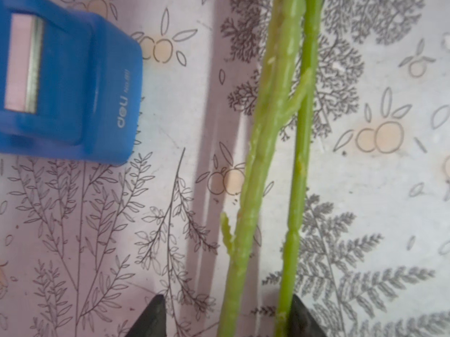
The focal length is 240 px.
What move in the plane normal to the approach direction makes the tool tip face the tape at pixel 71,73 head-on?
Options: right by 2 in; up by 3 in | left by 2 in; up by 3 in | right by 2 in; down by 3 in | left by 2 in; down by 3 in
-> left by 2 in; up by 3 in
Would a 0.3 in advance of the TCP along its approach vector fall short of the tape at pixel 71,73?
Options: No | Yes
-> Yes
